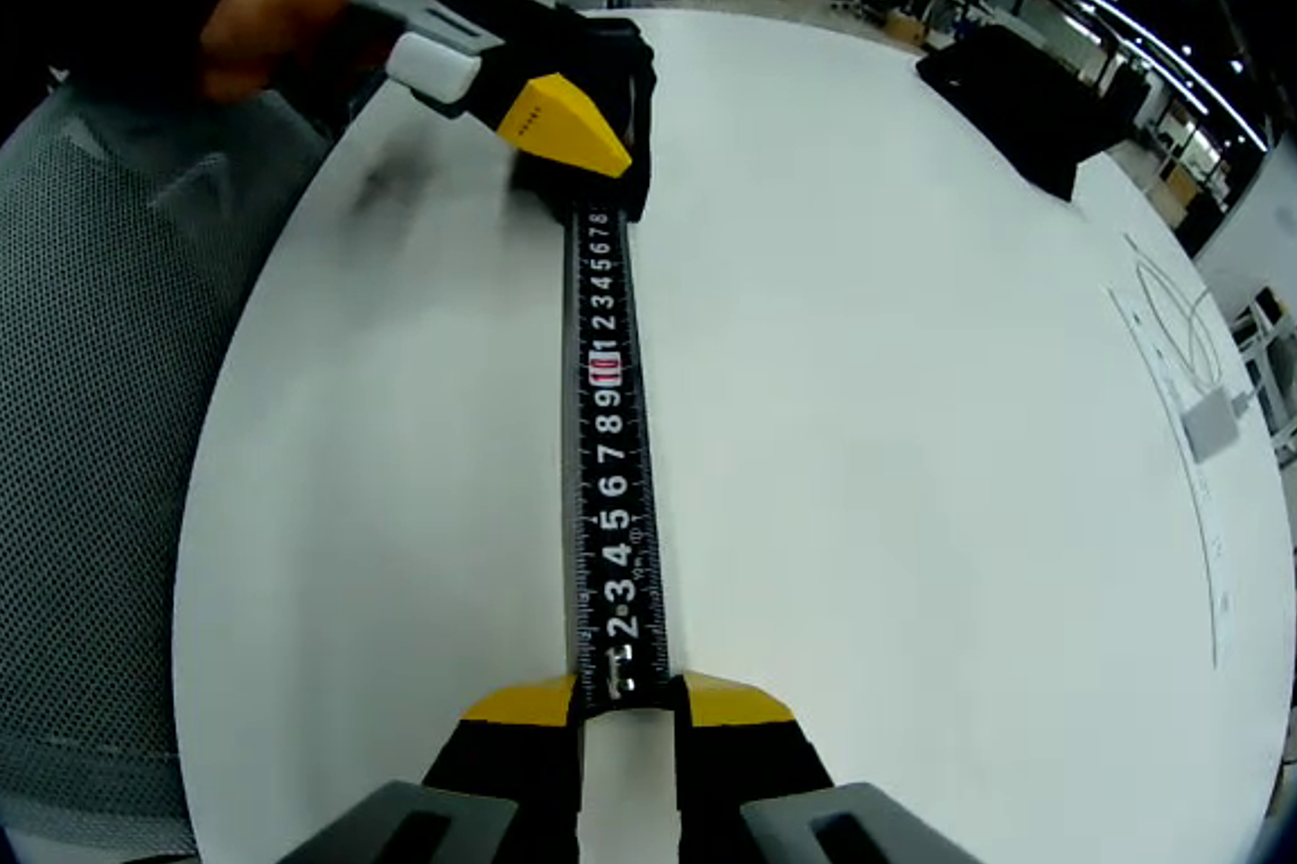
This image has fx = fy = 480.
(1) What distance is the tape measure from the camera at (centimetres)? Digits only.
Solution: 11.5
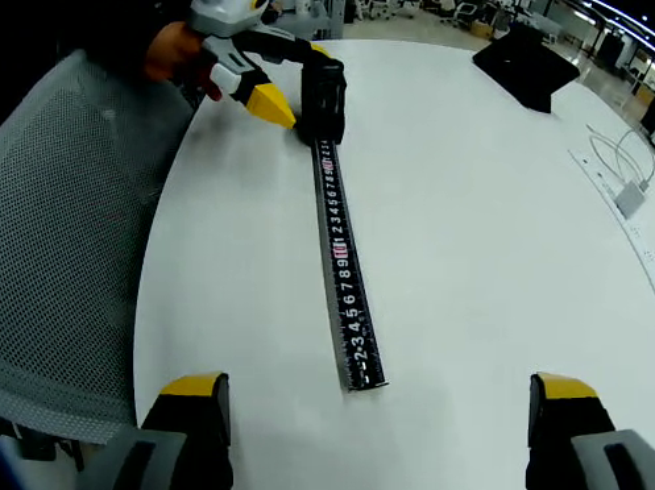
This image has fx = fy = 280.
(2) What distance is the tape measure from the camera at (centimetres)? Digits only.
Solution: 17.2
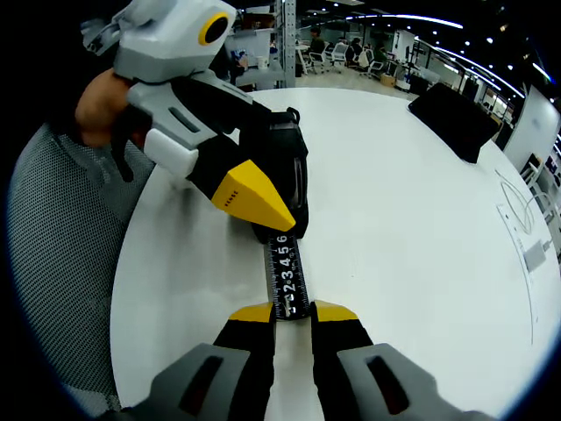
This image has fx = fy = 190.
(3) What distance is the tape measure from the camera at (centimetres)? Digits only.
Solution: 12.3
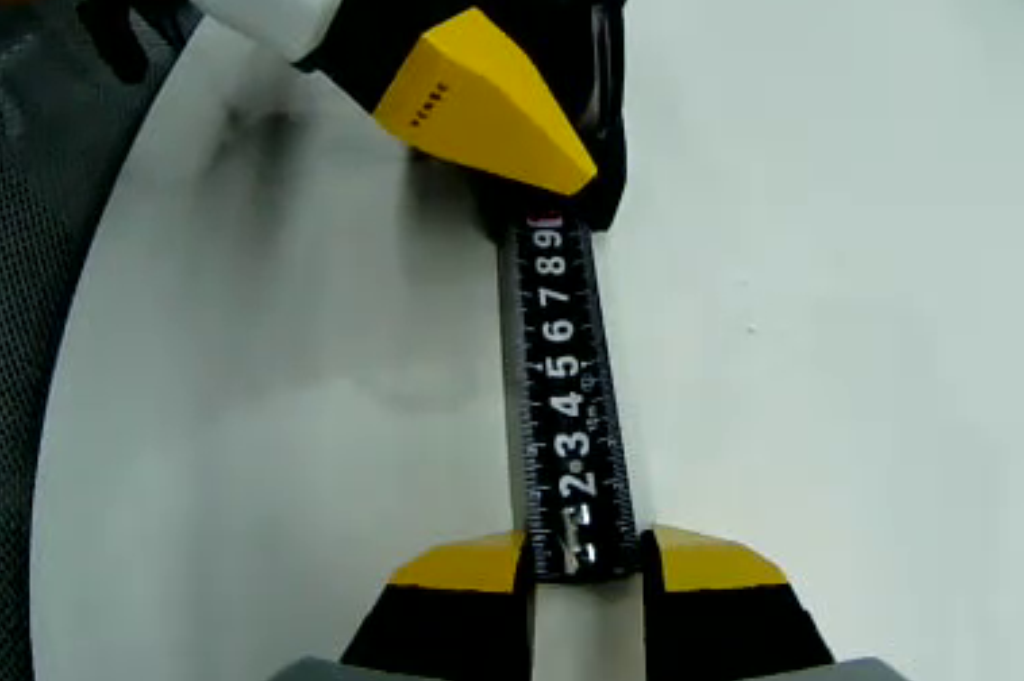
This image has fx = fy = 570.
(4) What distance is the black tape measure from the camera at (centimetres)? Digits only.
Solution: 11.6
